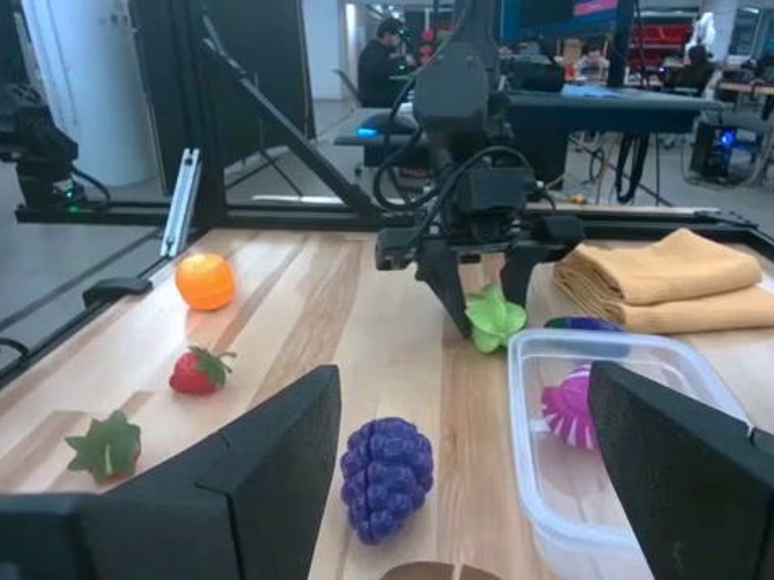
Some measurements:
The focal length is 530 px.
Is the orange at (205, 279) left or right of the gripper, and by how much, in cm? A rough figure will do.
left by 21 centimetres

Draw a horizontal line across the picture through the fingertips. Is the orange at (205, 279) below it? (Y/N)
N

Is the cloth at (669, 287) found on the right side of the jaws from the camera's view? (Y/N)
Y

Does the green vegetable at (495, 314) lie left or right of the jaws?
right

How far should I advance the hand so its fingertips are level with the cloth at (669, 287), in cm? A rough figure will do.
36 centimetres

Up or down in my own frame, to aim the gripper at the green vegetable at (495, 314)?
down

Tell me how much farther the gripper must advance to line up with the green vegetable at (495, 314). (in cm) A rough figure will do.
30 centimetres

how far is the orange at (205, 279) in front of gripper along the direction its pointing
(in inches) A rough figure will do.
14 inches

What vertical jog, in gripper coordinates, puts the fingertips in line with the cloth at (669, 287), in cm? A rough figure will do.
down by 11 centimetres

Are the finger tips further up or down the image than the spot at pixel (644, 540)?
up

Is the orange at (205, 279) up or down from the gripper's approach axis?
down

